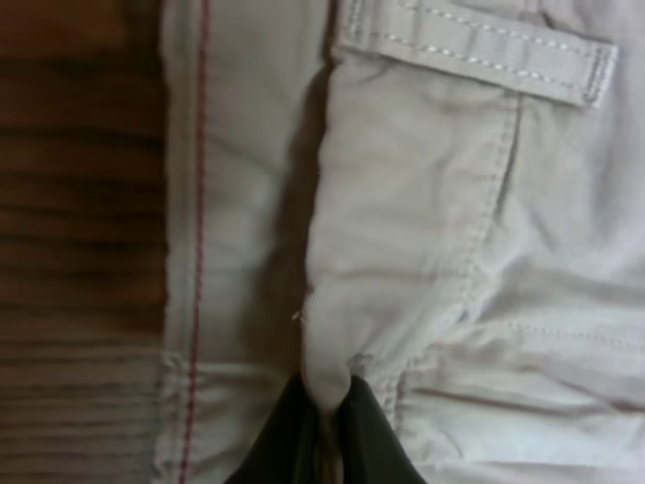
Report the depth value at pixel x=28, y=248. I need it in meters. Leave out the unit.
0.091
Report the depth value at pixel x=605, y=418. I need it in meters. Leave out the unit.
0.135
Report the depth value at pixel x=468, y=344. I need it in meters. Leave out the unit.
0.119
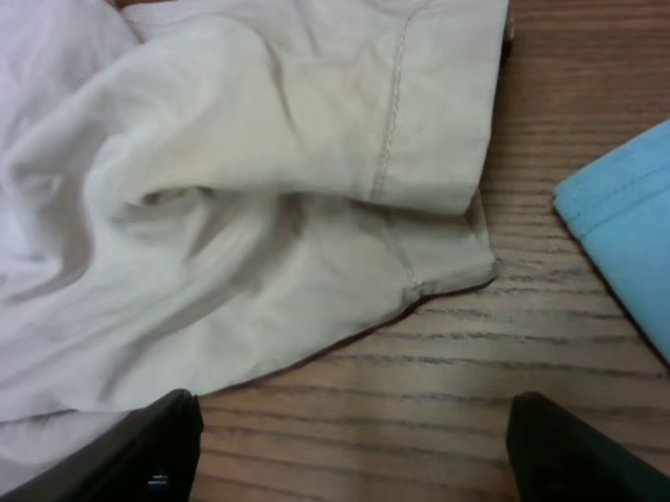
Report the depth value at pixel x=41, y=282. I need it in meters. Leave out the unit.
0.197
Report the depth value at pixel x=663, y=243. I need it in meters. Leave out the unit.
0.134
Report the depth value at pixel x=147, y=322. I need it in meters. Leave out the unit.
0.180
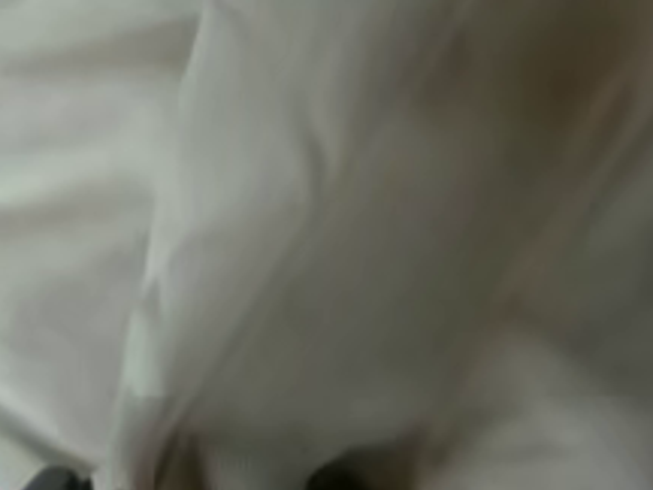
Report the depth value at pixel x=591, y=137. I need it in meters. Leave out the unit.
0.118
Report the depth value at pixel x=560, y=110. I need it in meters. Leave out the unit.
0.117
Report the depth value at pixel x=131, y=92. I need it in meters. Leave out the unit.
0.128
